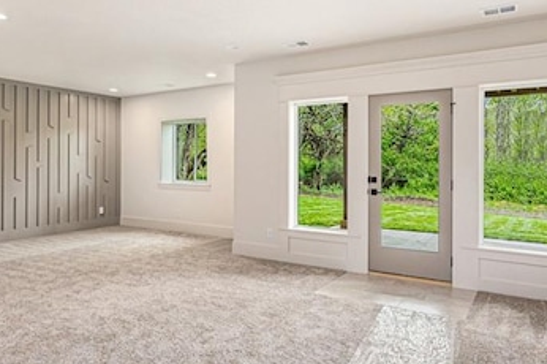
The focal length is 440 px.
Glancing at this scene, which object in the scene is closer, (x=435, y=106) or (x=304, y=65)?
(x=435, y=106)

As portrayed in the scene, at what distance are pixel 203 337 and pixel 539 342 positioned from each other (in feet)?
7.85

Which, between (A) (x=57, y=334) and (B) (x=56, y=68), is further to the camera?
(B) (x=56, y=68)

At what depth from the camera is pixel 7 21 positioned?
167 inches

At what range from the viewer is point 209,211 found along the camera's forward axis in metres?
7.91

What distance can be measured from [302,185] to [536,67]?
2931mm

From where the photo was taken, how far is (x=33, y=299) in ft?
13.9

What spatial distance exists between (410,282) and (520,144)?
179 centimetres

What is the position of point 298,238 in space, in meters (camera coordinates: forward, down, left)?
(5.55, 0.69, -0.33)

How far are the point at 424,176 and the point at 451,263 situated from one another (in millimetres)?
943

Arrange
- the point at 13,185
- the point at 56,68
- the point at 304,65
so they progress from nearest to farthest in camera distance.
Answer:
the point at 304,65 → the point at 56,68 → the point at 13,185

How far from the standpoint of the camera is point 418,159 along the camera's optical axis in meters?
4.73

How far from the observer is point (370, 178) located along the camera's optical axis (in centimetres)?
501

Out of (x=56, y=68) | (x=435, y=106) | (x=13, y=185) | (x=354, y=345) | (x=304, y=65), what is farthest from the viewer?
(x=13, y=185)

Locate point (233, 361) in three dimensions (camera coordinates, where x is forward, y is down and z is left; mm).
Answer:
(2879, 1130, 245)

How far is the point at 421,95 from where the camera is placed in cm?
466

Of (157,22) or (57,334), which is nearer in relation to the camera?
(57,334)

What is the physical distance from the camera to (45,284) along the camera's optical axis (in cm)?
476

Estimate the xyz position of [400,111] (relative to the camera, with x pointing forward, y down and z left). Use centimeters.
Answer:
(480, -79, -143)

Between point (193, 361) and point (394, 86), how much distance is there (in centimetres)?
340

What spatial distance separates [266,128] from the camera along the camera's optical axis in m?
5.73

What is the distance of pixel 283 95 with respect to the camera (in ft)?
18.2

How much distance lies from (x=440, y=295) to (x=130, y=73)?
5.29 meters
